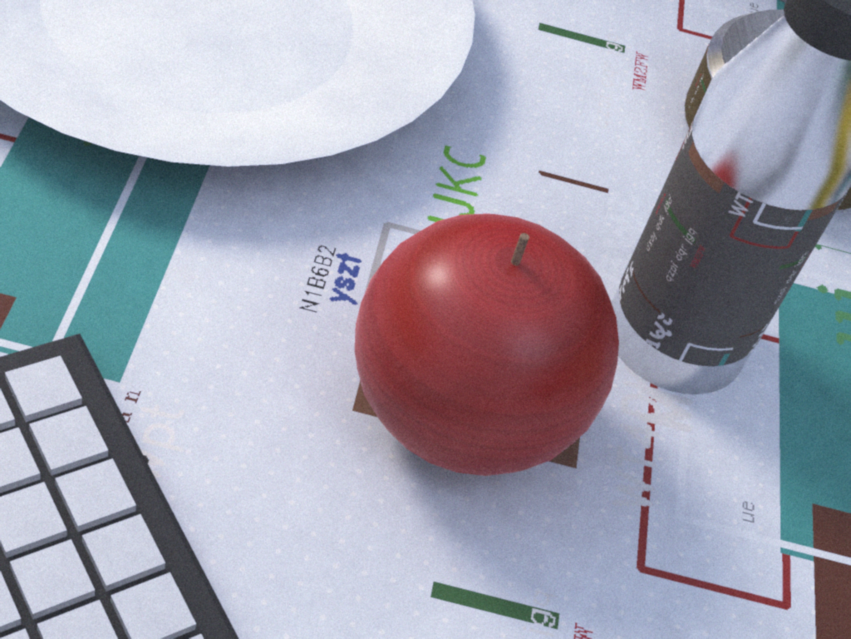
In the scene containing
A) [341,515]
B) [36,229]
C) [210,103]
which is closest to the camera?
[341,515]

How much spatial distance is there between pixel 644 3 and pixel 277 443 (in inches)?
11.24

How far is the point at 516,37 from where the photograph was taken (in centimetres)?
55.7

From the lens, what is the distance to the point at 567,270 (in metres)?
0.379

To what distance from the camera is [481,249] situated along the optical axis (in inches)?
14.82

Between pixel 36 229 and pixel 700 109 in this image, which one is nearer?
pixel 700 109

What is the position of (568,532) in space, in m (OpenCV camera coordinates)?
(0.042, 0.063, 0.406)

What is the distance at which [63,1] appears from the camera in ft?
1.673

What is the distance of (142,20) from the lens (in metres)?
0.512

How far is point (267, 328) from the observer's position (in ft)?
1.424

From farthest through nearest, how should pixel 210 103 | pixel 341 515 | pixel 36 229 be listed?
pixel 210 103 > pixel 36 229 > pixel 341 515

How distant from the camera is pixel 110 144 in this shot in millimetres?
443

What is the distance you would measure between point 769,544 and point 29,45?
0.988 feet

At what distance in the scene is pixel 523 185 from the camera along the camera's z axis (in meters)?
0.500

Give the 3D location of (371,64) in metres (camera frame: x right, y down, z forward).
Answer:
(-0.020, -0.095, 0.515)

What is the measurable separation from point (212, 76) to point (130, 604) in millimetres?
221

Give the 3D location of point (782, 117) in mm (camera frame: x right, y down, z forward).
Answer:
(96, -54, 370)

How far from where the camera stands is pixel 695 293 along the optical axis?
1.369 ft

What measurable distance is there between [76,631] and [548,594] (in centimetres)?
13.1

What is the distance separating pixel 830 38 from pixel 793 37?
13mm

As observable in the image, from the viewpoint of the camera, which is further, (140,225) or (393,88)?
(393,88)

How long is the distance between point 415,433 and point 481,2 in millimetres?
249

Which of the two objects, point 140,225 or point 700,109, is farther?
point 140,225
